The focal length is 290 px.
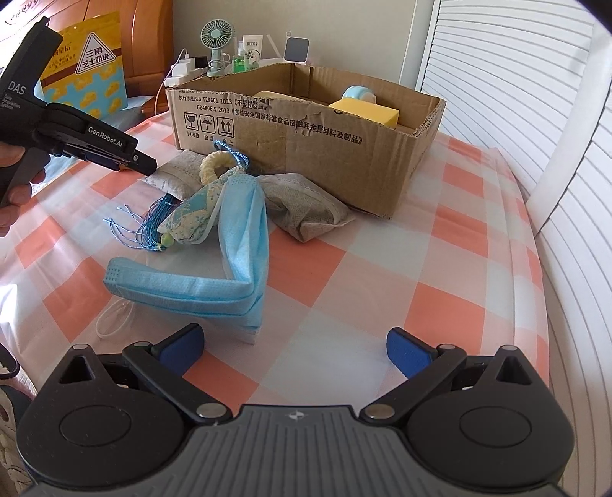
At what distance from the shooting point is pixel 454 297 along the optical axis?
0.174 metres

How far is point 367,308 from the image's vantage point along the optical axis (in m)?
0.167

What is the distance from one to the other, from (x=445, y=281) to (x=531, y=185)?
32.2cm

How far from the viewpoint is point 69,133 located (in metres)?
0.127

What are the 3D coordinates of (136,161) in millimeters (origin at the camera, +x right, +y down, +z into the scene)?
(-131, -82, 195)

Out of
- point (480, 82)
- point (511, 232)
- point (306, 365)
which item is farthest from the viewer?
point (480, 82)

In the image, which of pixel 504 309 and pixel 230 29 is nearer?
pixel 504 309

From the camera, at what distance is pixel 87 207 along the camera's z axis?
0.220m

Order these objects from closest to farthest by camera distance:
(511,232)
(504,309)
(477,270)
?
(504,309) < (477,270) < (511,232)

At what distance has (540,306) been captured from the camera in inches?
6.71

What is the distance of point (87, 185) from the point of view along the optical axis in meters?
0.244

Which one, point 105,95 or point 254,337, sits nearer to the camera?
point 254,337

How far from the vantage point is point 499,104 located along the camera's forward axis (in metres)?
0.381

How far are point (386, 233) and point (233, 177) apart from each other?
0.122 m

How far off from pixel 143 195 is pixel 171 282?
16.0 cm

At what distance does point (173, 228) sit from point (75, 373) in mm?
122

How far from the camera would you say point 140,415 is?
54mm

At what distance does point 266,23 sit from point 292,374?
1039 mm

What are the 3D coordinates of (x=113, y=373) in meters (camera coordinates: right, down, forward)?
(-0.064, 0.039, 0.079)

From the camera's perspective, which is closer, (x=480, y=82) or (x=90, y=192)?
(x=90, y=192)

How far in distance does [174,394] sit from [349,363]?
99 millimetres

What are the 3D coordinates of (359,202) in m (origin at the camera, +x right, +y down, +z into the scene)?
(0.048, -0.046, 0.214)

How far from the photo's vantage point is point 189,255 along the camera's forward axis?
18.5 cm
